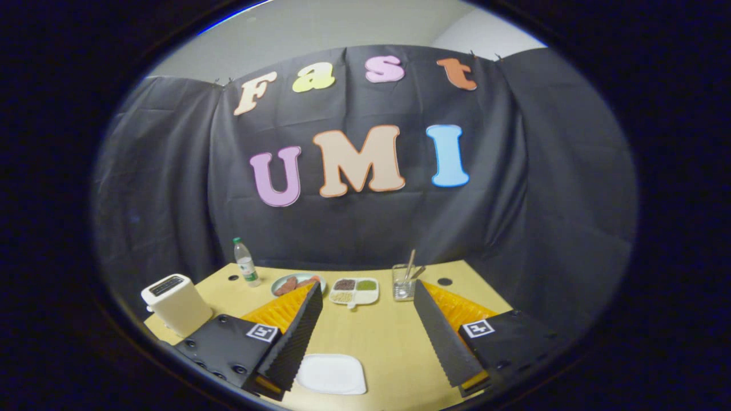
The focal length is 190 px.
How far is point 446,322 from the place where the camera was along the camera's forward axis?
0.075 meters

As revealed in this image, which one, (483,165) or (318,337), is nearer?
(318,337)

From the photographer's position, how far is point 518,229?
0.638 meters

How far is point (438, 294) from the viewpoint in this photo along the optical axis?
0.112 metres

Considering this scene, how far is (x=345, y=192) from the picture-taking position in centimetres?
73.4

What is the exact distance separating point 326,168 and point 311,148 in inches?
4.64

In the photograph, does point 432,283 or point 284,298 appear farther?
point 432,283

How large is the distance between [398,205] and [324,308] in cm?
50.6

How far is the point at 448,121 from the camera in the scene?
61.8 cm

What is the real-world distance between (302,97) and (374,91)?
324 mm

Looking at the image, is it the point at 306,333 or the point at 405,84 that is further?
the point at 405,84

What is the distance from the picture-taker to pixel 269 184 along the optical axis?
753 mm

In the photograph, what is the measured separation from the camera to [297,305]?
0.321ft

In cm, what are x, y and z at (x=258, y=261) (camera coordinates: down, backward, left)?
(30.6, -85.9, 60.8)

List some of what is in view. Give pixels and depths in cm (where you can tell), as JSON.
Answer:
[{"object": "white divided tray", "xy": [354, 291], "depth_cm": 56.9}, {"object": "cream-white toaster", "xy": [176, 303]}, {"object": "pale wooden table", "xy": [388, 337], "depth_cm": 37.6}, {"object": "flat white square plate", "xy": [331, 374]}, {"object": "clear glass holder", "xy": [404, 282]}, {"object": "small clear plastic bottle", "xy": [246, 263]}]

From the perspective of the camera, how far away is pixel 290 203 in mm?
768

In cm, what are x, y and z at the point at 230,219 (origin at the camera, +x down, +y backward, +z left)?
(4.2, -81.6, 76.6)

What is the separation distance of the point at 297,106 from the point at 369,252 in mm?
816
